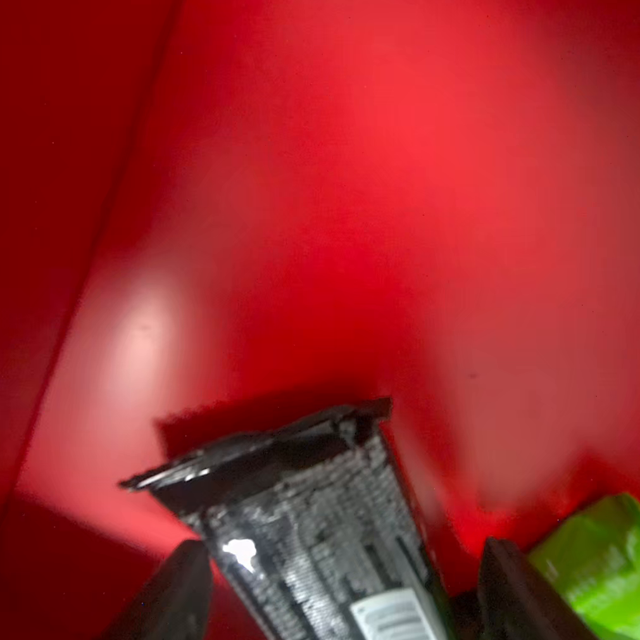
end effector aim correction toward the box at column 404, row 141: Right 1 centimeter, up 8 centimeters
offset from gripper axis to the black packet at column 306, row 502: Left 1 centimeter, up 2 centimeters
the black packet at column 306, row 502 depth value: 8 centimeters
